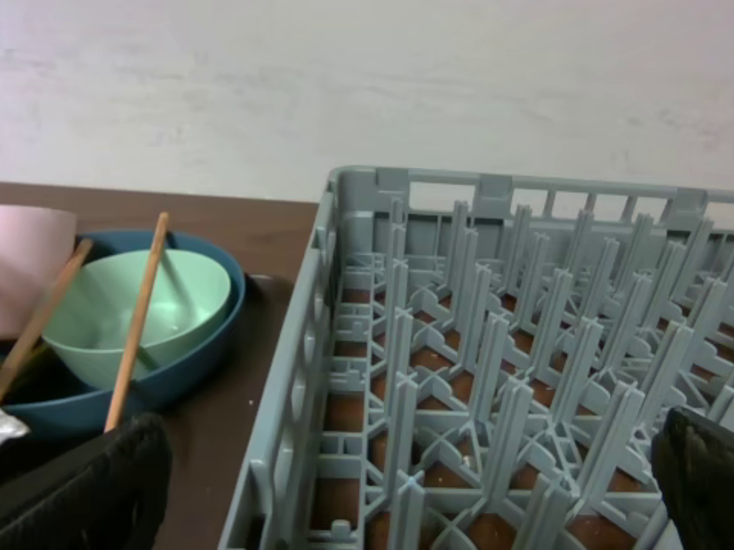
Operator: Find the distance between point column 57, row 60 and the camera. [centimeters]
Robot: 55.5cm
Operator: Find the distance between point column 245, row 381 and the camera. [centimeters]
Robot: 34.9cm
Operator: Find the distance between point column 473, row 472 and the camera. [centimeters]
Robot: 27.2cm
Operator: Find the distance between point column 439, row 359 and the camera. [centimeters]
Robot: 36.8cm
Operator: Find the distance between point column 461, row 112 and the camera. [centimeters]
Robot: 55.7cm
